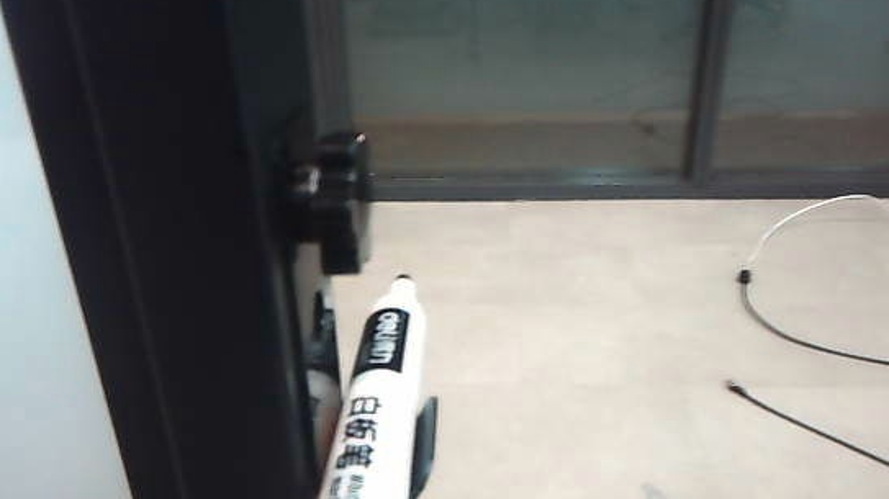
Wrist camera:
> Figure out the length of the black knob at [331, 188].
21 mm.
> How far does the camera sit from the black knob at [331, 188]?
107 mm.
